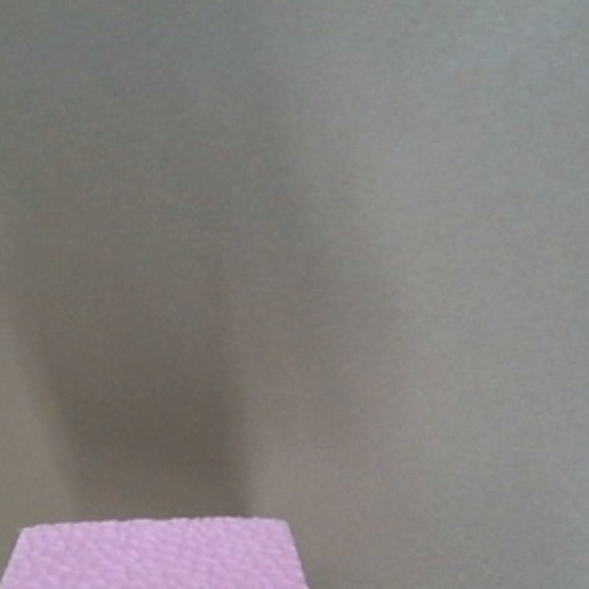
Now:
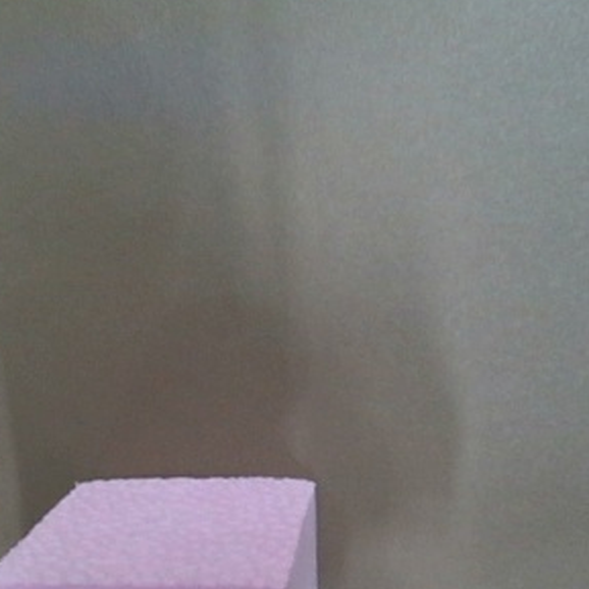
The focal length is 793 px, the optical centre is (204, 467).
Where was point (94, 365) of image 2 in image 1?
out of view
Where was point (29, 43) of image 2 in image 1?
out of view
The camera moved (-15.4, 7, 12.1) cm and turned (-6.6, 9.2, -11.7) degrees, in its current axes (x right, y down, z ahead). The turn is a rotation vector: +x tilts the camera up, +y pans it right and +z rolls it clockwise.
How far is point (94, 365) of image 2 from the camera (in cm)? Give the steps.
Same point in image 1: out of view, so can't triangulate
Estimated depth ≈ 19.3 cm
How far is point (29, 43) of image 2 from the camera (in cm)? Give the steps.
Same point in image 1: out of view, so can't triangulate
Estimated depth ≈ 17.4 cm
